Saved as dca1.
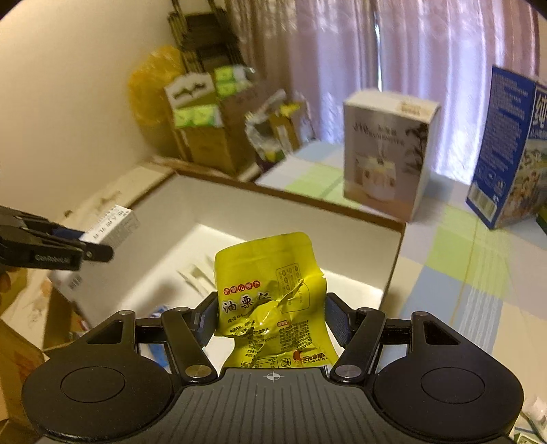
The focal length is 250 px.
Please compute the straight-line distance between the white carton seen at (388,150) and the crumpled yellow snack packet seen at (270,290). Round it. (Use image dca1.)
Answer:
12in
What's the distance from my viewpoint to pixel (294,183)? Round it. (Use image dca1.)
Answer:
19in
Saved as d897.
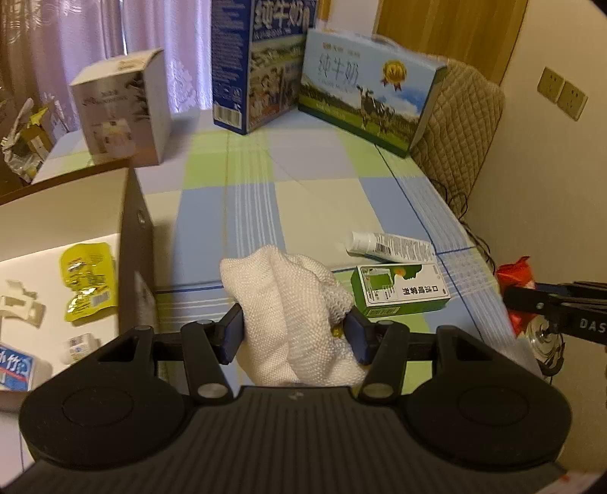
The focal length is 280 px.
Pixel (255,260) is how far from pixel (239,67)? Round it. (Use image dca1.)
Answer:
52in
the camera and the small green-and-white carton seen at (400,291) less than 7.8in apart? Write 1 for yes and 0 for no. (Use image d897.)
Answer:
0
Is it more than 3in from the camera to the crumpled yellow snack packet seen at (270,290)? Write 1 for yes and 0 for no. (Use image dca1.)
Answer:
1
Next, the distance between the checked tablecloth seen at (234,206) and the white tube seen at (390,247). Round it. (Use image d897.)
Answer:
8in
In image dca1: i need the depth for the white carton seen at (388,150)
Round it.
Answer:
13in
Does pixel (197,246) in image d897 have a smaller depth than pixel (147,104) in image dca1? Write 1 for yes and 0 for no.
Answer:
1
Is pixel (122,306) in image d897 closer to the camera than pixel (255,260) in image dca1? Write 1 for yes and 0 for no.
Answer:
0
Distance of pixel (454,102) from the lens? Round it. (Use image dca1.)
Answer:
34in
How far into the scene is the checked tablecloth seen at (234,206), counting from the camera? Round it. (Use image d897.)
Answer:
15in
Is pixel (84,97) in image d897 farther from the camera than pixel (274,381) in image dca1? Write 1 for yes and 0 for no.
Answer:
1
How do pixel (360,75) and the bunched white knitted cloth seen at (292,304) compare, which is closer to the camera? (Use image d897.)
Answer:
The bunched white knitted cloth seen at (292,304)
